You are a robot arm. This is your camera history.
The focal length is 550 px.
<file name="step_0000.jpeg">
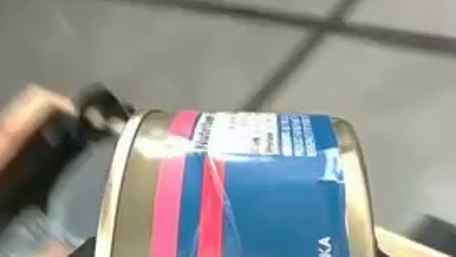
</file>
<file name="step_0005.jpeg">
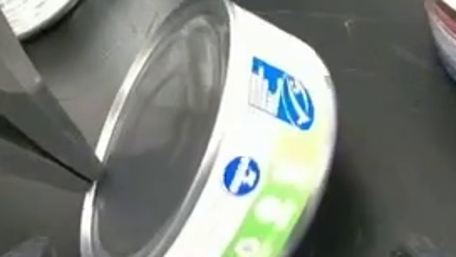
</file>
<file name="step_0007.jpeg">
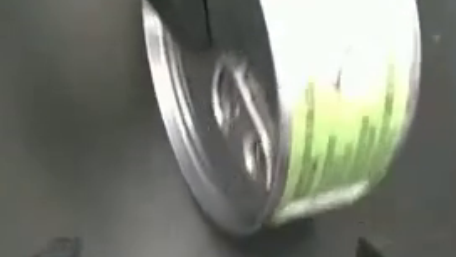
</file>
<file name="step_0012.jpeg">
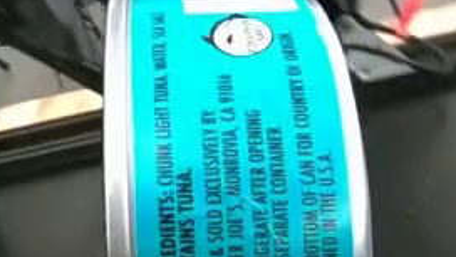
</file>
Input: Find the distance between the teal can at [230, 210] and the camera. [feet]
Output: around 0.2 feet
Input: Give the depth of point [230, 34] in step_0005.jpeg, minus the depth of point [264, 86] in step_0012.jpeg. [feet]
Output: 0.2 feet
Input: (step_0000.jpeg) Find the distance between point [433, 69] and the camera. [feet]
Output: around 5.5 feet
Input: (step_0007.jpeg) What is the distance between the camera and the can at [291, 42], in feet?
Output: around 0.3 feet
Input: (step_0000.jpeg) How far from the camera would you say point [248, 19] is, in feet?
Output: around 7.6 feet
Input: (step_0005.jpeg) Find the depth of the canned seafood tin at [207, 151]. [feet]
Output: around 0.4 feet
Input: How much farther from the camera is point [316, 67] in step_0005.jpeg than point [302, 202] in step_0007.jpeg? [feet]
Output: 0.1 feet
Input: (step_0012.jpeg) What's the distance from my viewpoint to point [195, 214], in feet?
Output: around 0.2 feet
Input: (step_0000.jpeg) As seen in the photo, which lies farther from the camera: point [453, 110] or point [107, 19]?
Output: point [107, 19]
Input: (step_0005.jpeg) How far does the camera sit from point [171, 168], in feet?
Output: around 0.5 feet
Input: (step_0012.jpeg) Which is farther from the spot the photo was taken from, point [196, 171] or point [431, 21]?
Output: point [431, 21]
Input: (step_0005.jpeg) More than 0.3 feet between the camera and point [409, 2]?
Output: yep
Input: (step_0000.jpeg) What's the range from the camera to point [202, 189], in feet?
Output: around 0.3 feet
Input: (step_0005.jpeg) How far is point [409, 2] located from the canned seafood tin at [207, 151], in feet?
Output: around 0.4 feet
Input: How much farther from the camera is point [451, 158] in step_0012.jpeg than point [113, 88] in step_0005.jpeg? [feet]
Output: 0.6 feet
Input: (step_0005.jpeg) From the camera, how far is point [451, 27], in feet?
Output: around 0.5 feet
